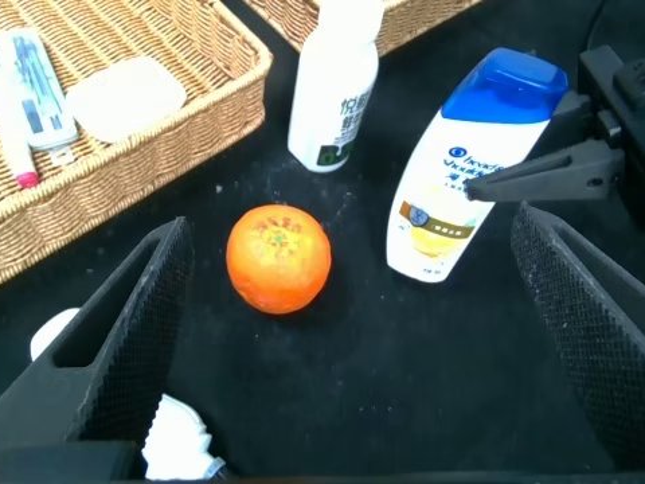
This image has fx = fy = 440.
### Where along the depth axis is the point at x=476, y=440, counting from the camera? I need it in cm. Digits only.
31

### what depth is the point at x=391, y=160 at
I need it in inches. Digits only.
16

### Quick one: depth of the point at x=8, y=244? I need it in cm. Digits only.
28

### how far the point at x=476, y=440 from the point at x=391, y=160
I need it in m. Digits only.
0.24

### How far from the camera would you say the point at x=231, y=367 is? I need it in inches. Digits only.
12

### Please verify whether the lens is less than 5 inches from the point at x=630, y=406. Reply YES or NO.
YES

